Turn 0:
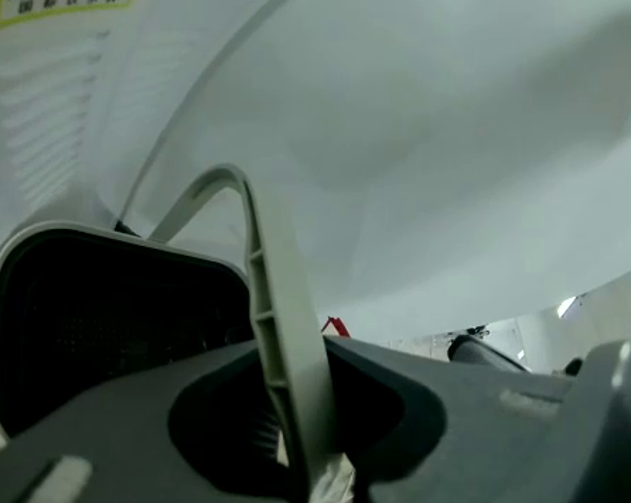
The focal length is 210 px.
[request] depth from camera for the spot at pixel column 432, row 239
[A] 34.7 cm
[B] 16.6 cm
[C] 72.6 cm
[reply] [A] 34.7 cm
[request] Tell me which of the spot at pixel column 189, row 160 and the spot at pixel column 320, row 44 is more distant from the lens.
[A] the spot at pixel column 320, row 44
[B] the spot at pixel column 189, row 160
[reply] [B] the spot at pixel column 189, row 160
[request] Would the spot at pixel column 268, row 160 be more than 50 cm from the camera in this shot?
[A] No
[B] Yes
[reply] [A] No
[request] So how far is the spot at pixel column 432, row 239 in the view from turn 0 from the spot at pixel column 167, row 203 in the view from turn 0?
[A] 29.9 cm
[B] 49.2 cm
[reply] [B] 49.2 cm
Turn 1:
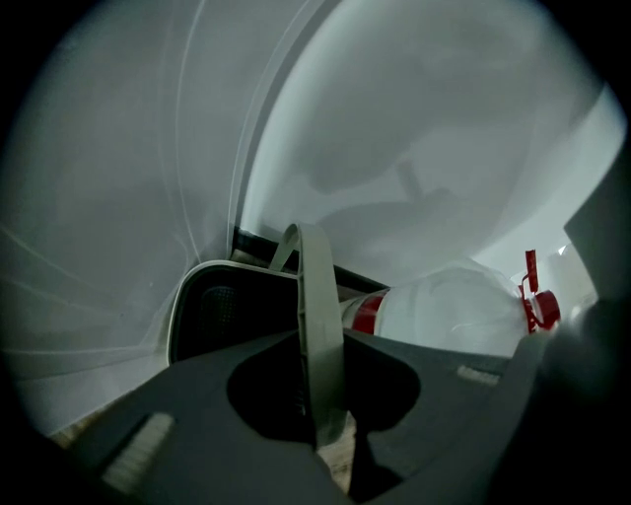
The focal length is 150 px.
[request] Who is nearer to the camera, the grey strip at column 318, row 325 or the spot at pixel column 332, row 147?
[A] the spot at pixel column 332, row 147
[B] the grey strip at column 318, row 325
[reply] [B] the grey strip at column 318, row 325
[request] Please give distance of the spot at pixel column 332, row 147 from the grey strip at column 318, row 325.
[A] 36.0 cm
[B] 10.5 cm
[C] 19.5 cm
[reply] [C] 19.5 cm
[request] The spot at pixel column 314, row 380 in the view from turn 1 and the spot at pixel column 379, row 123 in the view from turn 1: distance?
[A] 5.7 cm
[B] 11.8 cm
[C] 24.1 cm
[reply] [C] 24.1 cm
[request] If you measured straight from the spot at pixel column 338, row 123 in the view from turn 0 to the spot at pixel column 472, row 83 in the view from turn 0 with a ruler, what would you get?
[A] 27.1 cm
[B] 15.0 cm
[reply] [B] 15.0 cm
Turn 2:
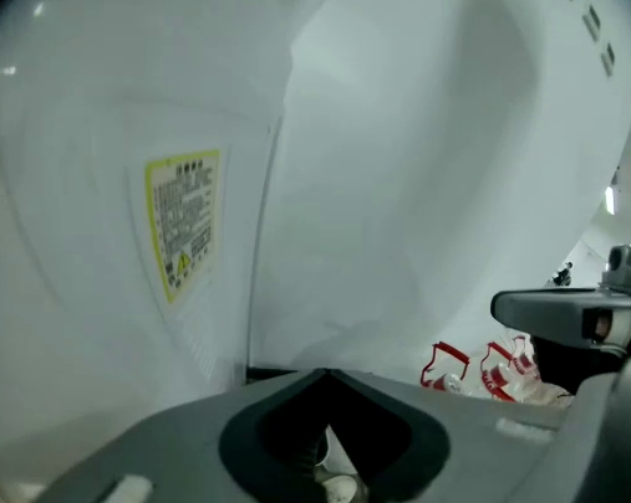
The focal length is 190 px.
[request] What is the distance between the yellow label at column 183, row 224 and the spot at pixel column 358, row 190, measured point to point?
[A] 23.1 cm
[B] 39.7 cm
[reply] [A] 23.1 cm
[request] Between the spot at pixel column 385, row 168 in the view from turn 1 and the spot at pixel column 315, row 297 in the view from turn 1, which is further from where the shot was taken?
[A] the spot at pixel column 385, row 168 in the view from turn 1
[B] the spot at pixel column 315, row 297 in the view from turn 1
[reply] [A] the spot at pixel column 385, row 168 in the view from turn 1
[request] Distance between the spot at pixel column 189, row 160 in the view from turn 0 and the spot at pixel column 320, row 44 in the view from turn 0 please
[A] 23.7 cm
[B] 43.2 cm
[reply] [A] 23.7 cm
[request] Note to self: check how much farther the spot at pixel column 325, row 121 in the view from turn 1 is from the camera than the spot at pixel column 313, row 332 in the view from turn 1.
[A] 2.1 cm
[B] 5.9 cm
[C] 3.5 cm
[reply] [B] 5.9 cm
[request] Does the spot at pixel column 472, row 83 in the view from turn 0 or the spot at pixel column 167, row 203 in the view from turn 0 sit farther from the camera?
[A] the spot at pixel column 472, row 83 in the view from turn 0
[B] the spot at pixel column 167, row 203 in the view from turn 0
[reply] [B] the spot at pixel column 167, row 203 in the view from turn 0
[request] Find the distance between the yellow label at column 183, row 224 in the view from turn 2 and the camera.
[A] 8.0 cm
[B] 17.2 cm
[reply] [A] 8.0 cm
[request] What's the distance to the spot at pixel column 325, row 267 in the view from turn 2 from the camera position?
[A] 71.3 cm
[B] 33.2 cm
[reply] [B] 33.2 cm
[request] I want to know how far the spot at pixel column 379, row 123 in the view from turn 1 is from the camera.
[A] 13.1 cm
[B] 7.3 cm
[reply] [A] 13.1 cm
